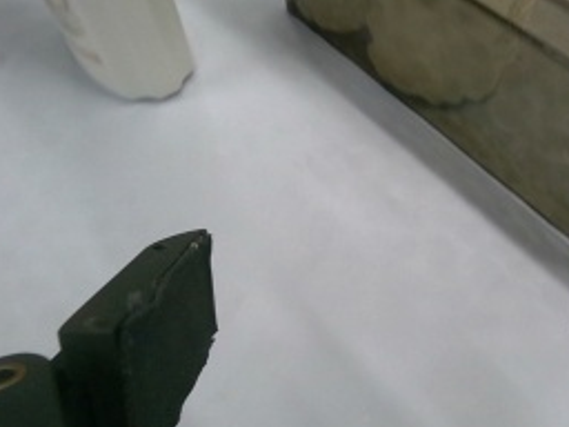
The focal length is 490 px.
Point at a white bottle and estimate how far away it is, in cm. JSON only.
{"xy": [110, 1], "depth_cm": 21.1}
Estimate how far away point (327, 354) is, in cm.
18.9
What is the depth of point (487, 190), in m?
0.231
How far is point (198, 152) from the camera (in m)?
0.240
